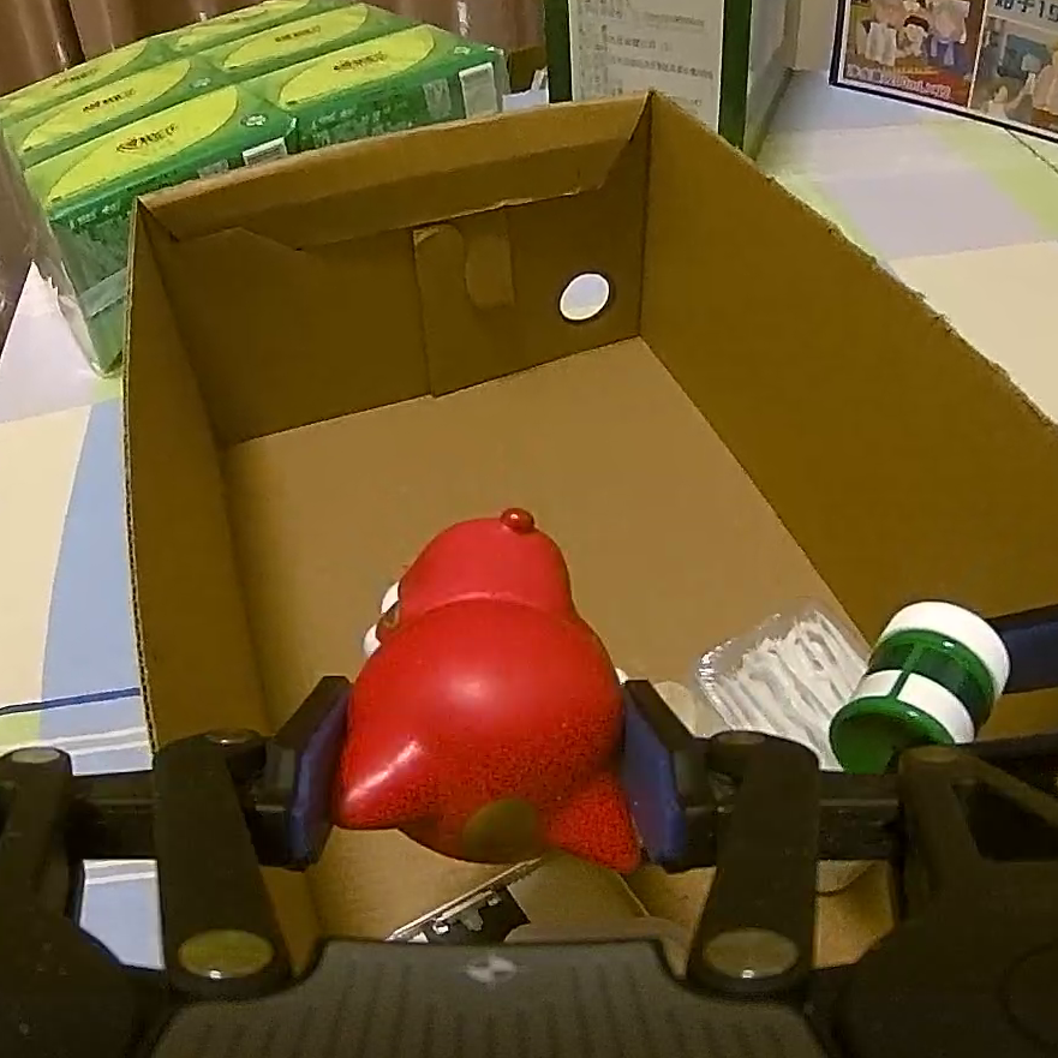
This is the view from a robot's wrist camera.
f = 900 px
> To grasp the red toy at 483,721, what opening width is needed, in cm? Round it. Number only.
4
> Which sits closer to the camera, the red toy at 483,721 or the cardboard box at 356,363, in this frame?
red toy
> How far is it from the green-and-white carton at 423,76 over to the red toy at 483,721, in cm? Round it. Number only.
41
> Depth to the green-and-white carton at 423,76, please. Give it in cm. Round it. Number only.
45
